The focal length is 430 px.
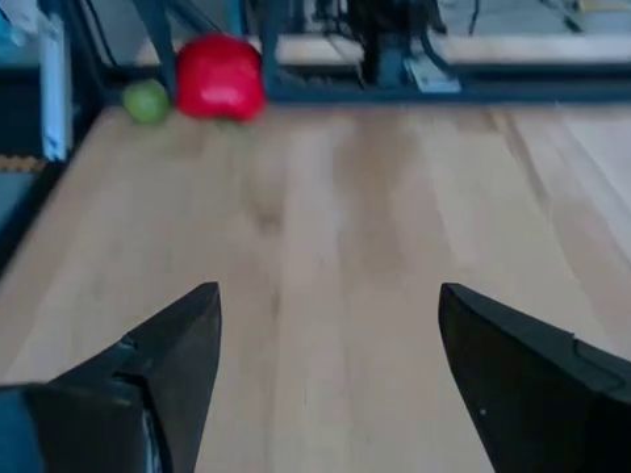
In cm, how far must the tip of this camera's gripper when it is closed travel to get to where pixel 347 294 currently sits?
22.9

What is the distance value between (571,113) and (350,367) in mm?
430

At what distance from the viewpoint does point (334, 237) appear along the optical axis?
0.377 meters

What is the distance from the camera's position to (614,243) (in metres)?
0.380

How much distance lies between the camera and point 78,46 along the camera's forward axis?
0.473 metres

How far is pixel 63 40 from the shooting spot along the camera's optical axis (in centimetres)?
45.4

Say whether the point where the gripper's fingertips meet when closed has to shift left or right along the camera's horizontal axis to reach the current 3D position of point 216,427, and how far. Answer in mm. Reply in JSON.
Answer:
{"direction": "left", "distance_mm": 66}

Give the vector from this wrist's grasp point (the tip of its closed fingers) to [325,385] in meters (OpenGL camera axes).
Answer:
(0.002, -0.081, -0.176)

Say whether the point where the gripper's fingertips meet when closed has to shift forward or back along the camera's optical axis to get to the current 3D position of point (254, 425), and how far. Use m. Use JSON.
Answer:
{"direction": "forward", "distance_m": 0.156}

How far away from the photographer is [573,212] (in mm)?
406

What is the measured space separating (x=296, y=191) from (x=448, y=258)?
0.155 meters

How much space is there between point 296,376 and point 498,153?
330mm

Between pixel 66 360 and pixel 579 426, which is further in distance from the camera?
pixel 66 360

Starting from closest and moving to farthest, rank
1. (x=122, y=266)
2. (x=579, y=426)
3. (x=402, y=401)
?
(x=579, y=426), (x=402, y=401), (x=122, y=266)

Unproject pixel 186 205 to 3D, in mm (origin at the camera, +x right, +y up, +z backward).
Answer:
(-124, 30, -401)

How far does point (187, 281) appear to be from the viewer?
0.340 m

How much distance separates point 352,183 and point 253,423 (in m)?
0.248

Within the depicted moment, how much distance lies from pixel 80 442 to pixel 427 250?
348 mm

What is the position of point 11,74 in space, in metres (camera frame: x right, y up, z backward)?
(-0.421, 0.225, -0.560)

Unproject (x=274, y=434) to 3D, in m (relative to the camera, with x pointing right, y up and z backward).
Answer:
(-0.026, -0.123, -0.262)

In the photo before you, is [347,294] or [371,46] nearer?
[347,294]

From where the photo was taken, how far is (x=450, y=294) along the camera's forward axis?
0.103 meters

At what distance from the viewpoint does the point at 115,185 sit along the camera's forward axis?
0.420 meters

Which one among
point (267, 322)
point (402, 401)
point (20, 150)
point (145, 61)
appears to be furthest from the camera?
point (145, 61)

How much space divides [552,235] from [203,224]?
31.0cm

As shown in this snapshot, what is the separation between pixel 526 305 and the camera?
334 millimetres

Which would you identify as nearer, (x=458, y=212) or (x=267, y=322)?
(x=267, y=322)
